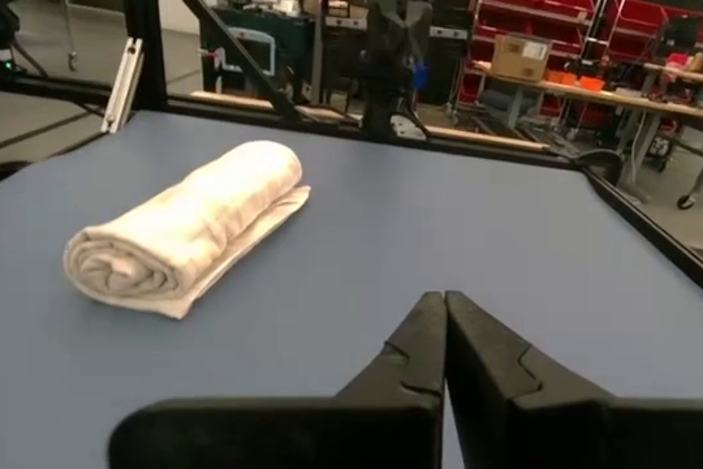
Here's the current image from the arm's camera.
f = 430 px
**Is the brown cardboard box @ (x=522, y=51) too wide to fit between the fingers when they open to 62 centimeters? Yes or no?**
No

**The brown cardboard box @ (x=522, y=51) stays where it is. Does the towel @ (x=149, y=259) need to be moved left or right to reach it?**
Right

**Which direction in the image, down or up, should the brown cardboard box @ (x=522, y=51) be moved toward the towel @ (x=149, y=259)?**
Down

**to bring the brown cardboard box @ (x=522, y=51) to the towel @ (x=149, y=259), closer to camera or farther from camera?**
Closer

